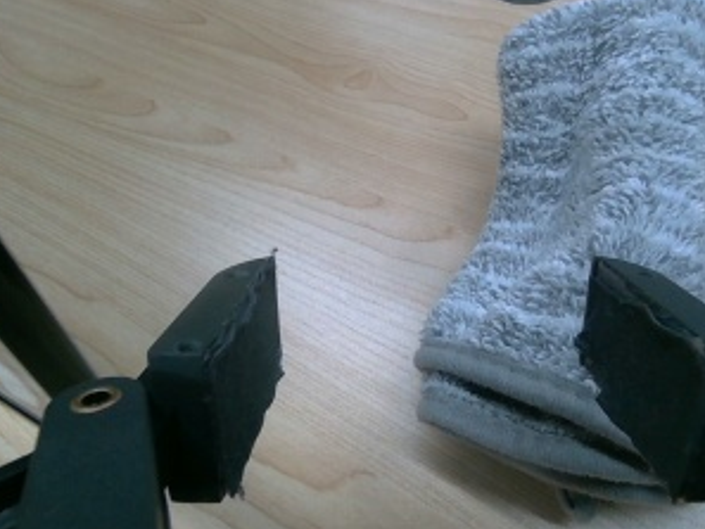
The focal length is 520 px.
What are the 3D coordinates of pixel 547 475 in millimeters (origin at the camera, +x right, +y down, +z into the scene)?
(53, 58, 137)

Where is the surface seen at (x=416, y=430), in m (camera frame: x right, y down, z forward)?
(0.022, 0.057, 0.175)

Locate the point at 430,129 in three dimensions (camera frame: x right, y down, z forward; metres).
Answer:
(0.036, -0.062, 0.233)

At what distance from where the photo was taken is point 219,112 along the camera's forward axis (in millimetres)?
260

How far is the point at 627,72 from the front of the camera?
0.487 ft

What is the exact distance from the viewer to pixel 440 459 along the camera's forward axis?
0.170m

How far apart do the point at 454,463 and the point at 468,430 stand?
0.037 meters

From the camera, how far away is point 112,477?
5.4 centimetres

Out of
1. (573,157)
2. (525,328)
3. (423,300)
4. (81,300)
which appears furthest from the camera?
(81,300)

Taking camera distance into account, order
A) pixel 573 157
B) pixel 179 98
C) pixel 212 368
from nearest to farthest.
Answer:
pixel 212 368
pixel 573 157
pixel 179 98

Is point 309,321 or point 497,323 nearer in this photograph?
point 497,323

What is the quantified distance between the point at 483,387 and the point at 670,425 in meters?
0.072

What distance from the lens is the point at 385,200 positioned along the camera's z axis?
0.720ft

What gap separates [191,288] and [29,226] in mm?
92

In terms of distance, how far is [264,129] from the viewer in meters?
0.250

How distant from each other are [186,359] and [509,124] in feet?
0.482

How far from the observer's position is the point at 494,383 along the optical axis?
131mm

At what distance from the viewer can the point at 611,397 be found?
0.281 feet

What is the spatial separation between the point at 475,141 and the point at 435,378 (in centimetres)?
12.0

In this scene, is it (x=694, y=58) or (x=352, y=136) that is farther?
(x=352, y=136)

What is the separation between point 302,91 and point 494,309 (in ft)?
0.539

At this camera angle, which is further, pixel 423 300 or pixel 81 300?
pixel 81 300

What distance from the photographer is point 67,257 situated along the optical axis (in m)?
0.236
